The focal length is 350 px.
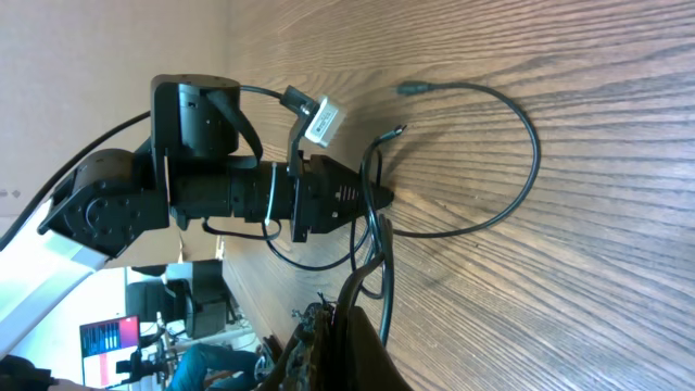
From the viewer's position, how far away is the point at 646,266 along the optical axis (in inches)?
7.61

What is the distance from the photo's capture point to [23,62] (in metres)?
0.70

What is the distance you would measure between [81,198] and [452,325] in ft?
1.03

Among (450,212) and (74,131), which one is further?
(74,131)

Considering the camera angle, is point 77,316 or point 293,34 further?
point 77,316

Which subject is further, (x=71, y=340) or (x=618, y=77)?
(x=71, y=340)

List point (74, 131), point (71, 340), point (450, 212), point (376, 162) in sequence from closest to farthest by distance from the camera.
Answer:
point (450, 212) < point (376, 162) < point (74, 131) < point (71, 340)

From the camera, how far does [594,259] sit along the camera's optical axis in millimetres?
215

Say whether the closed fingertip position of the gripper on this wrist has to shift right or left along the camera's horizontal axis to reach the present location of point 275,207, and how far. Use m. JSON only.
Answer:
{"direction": "left", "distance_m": 0.064}

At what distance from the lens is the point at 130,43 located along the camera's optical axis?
2.584 ft

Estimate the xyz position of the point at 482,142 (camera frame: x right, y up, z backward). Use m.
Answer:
(0.110, 0.041, -0.279)

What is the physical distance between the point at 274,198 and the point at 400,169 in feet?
0.43

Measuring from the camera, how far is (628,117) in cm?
19.9

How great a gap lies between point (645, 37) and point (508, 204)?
12.5 centimetres

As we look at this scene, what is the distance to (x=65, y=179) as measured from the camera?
0.29 m

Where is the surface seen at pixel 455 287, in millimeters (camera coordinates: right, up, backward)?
(97, -81, -306)

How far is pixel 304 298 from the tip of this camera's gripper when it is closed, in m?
0.49

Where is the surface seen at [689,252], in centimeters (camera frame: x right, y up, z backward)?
(17.7, -3.0, -17.9)

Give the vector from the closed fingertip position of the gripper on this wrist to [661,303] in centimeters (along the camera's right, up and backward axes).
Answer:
(17.1, -2.4, -9.3)

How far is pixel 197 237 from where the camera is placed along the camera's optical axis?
3.155 feet

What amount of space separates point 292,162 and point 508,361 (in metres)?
0.24

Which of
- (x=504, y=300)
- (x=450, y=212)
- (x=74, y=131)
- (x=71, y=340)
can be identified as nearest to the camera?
(x=504, y=300)

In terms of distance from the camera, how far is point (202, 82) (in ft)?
0.91

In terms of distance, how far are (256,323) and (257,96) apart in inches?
19.05

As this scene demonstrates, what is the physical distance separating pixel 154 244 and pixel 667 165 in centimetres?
99.0

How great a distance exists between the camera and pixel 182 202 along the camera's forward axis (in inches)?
11.90

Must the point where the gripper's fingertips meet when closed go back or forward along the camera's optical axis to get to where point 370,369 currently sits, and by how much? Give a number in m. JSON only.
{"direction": "back", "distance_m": 0.035}
